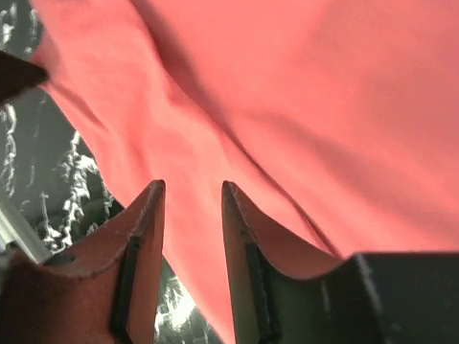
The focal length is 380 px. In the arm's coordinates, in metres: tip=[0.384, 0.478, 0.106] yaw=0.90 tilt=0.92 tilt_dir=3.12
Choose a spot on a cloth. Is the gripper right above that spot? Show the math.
Cloth: at (300, 55)
Where the gripper would land: (290, 150)
Offset right in the image ≈ 0.005 m
Offset up in the image ≈ 0.054 m
Image right, in the arm's axes = (cos(yaw), sin(yaw)) = (cos(0.90), sin(0.90)) = (0.622, 0.783)
Image up, in the arm's axes = (-sin(yaw), cos(yaw)) = (-0.783, 0.622)
Move = offset right · image right + offset up · image up = 0.005 · (0.622, 0.783) + 0.054 · (-0.783, 0.622) = (-0.039, 0.038) m
Target = tip + move = (0.384, 0.478) + (-0.039, 0.038) = (0.345, 0.516) m
Length of the move = √((-0.039)² + 0.038²) = 0.054 m
Lined up (within 0.02 m)? 0.054 ≥ 0.02, so no
